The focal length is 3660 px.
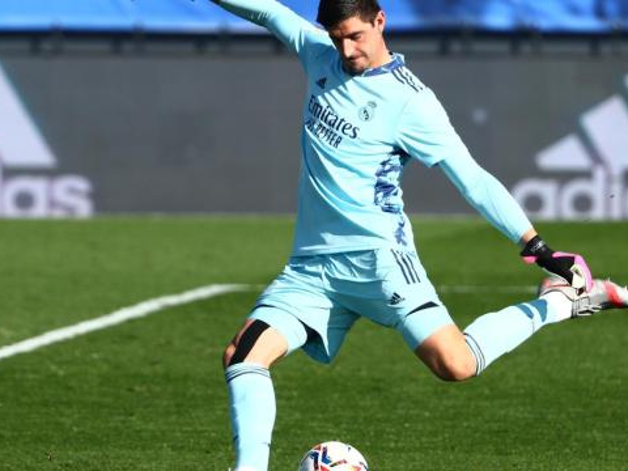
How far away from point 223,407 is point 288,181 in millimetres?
26813

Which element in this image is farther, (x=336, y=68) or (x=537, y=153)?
(x=537, y=153)

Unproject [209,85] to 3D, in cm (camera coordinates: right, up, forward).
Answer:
(-132, 191, 4654)

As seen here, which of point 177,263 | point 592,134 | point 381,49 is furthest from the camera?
point 592,134

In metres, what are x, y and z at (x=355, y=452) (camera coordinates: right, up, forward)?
(0.16, -0.84, 14.26)

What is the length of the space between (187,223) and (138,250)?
7.26 metres

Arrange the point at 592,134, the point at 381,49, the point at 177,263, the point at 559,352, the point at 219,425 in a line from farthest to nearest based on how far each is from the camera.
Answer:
the point at 592,134 > the point at 177,263 > the point at 559,352 > the point at 219,425 > the point at 381,49

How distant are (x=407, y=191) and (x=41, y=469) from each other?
3020 cm

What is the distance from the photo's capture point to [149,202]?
46297 millimetres

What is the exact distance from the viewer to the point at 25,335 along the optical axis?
24.7 meters

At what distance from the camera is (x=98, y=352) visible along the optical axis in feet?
76.2

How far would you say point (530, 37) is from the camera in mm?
50230

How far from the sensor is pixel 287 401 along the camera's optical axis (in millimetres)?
19611

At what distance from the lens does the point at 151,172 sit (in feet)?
152

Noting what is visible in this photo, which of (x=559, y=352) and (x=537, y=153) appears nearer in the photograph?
(x=559, y=352)

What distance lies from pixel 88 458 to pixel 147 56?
30454 mm

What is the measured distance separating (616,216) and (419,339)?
31631 millimetres

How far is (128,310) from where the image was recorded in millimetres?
27636

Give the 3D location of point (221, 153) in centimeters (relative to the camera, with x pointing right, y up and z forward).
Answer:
(-116, 103, 4613)

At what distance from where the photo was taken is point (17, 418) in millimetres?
18386

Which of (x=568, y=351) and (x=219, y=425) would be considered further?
(x=568, y=351)

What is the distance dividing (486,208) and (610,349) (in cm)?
1015

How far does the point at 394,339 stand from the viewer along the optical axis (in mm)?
24762
